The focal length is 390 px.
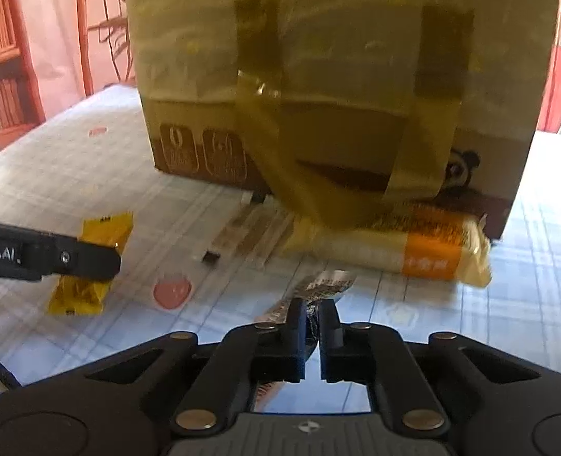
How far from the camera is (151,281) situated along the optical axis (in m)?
0.235

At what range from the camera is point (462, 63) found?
17.8cm

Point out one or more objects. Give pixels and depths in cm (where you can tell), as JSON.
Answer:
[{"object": "loose tape strip", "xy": [307, 174], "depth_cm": 21.7}, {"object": "silver printed snack pouch", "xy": [325, 286]}]

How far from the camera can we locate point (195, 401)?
63mm

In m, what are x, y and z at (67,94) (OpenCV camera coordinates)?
(-0.422, -0.255, 0.644)

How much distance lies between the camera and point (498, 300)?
0.653ft

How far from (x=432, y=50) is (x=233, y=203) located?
0.179m

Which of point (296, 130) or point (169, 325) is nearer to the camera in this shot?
point (169, 325)

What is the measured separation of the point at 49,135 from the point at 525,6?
533 mm

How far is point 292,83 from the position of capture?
227 millimetres

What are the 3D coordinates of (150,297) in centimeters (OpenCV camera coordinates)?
(-7.9, 4.3, 22.6)

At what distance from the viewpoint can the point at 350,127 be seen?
0.228 m

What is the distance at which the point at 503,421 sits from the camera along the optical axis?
0.050 m

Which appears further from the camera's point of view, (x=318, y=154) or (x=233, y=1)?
(x=318, y=154)

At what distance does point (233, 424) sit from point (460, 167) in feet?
0.681

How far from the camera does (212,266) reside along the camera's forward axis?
0.243 m

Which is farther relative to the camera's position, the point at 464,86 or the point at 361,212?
the point at 361,212

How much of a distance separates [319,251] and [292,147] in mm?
72
